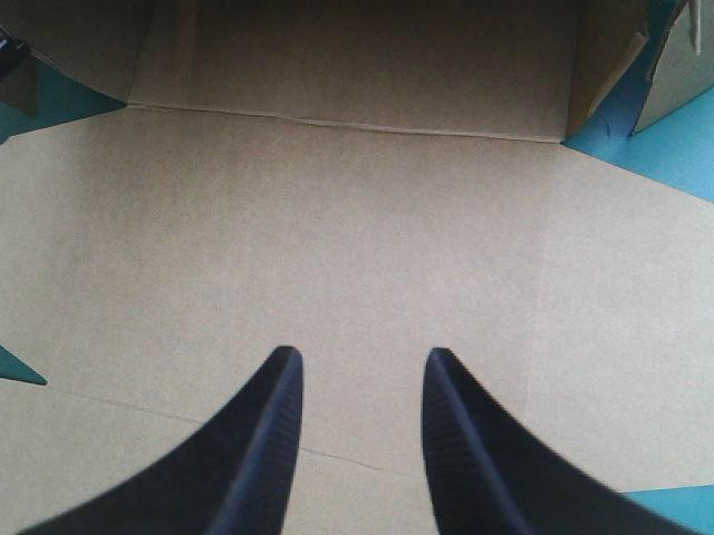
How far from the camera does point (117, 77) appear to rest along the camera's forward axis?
0.354 metres

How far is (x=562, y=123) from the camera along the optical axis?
29.3cm

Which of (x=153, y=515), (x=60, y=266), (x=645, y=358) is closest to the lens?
(x=153, y=515)

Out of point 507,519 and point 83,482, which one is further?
point 83,482

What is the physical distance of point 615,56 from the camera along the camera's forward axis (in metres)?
0.233

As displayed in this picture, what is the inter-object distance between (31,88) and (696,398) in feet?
1.437

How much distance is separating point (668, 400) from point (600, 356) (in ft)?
0.110

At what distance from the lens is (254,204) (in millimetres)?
323

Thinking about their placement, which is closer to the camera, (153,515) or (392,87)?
(153,515)

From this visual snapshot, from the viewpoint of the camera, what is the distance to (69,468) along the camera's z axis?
31.4cm

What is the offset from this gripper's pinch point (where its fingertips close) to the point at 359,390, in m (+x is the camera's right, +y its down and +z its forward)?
(0.001, 0.045, 0.163)

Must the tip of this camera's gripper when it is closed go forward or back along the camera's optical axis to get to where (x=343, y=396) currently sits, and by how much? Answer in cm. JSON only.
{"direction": "forward", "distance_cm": 16.4}

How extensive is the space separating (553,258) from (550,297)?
20 mm

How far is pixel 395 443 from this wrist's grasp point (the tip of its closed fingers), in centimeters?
17.0

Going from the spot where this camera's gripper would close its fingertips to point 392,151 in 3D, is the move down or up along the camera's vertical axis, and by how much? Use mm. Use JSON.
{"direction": "up", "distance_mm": 83}

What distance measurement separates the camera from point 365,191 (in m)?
0.309

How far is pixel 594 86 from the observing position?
26.0 centimetres

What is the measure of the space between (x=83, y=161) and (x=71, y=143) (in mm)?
17

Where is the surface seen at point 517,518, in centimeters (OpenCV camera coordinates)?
(1.8, 3.1, 6.2)

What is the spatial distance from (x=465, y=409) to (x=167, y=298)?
0.264 metres

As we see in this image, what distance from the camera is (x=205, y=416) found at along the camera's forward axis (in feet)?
0.997

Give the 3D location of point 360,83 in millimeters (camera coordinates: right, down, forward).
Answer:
(3, -94, 326)

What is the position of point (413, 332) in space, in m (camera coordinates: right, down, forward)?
(0.030, 0.047, 0.286)

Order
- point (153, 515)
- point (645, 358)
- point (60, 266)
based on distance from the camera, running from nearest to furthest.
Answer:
point (153, 515), point (645, 358), point (60, 266)

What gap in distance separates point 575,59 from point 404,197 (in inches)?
4.60

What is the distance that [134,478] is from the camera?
0.233 feet

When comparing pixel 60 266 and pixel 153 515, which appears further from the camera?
pixel 60 266
